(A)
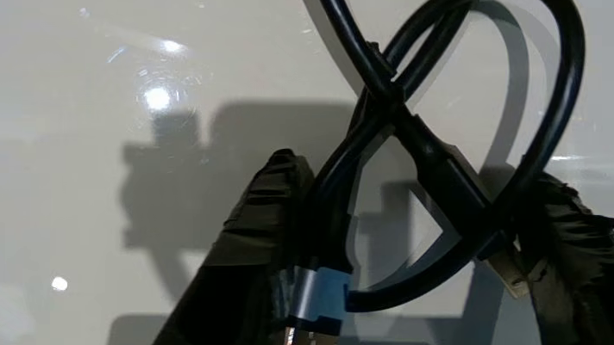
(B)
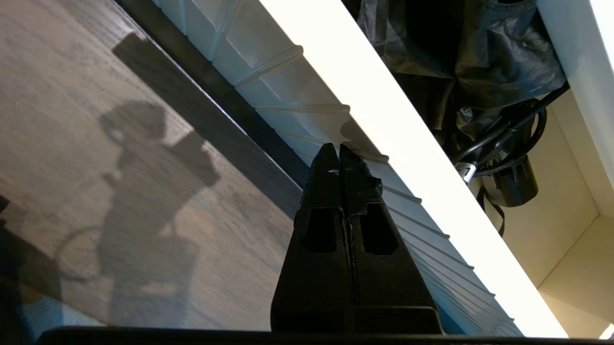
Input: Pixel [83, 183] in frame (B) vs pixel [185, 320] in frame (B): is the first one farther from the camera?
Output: No.
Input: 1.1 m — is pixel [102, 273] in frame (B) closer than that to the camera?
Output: Yes.
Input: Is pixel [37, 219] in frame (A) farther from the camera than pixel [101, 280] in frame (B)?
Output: No.
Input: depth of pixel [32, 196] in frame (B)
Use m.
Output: 0.414 m.
